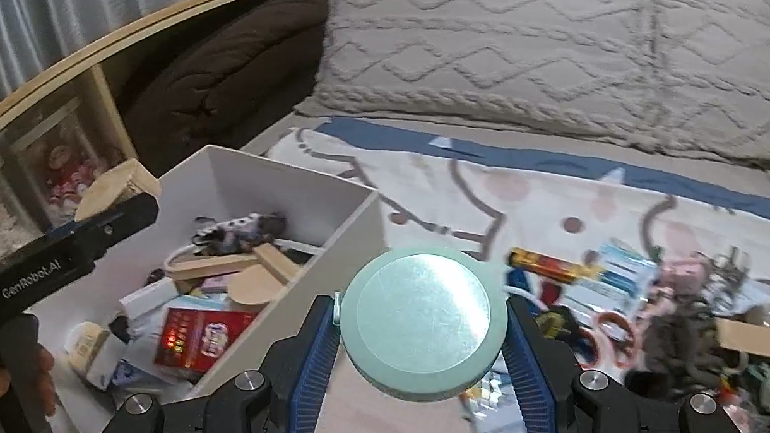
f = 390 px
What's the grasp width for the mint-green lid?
48 mm
